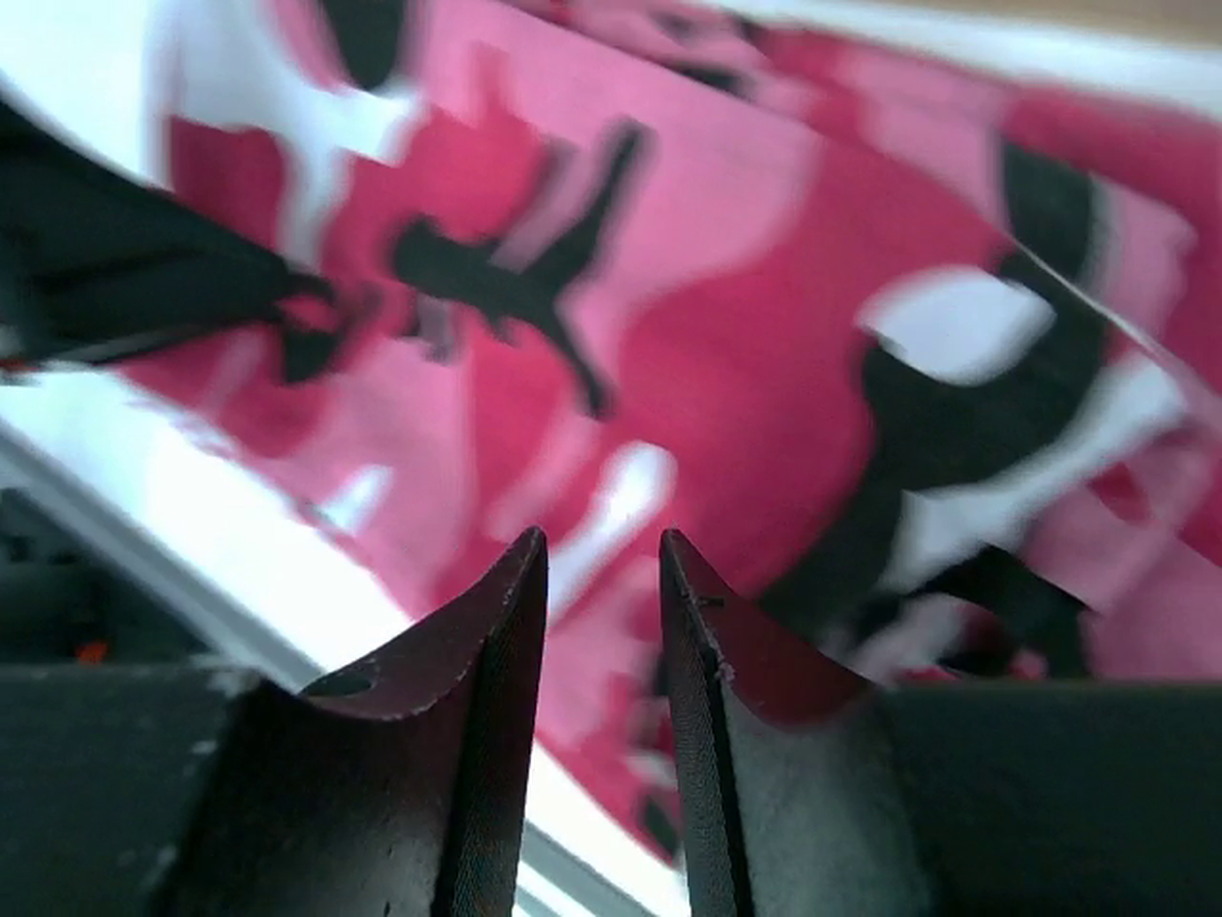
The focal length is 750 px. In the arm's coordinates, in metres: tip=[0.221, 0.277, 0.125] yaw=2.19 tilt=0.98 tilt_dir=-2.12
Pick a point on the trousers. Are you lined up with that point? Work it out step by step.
Trousers: pixel (766, 287)
Spot straight below the gripper: (726, 521)
Offset right in the image ~ 0.012 m
Offset up in the image ~ 0.062 m
Image right, in the arm's axes = (cos(yaw), sin(yaw)) = (cos(2.19), sin(2.19)) = (-0.580, 0.814)
Image up, in the arm's axes = (-sin(yaw), cos(yaw)) = (-0.814, -0.580)
Move = offset right * image right + offset up * image up = 0.012 * (-0.580, 0.814) + 0.062 * (-0.814, -0.580) = (-0.057, -0.026) m
Target = tip + move = (0.221, 0.277) + (-0.057, -0.026) = (0.164, 0.251) m
Length of the move = sqrt((-0.057)**2 + (-0.026)**2) = 0.063 m
Lined up (within 0.02 m)? 0.063 >= 0.02, so no
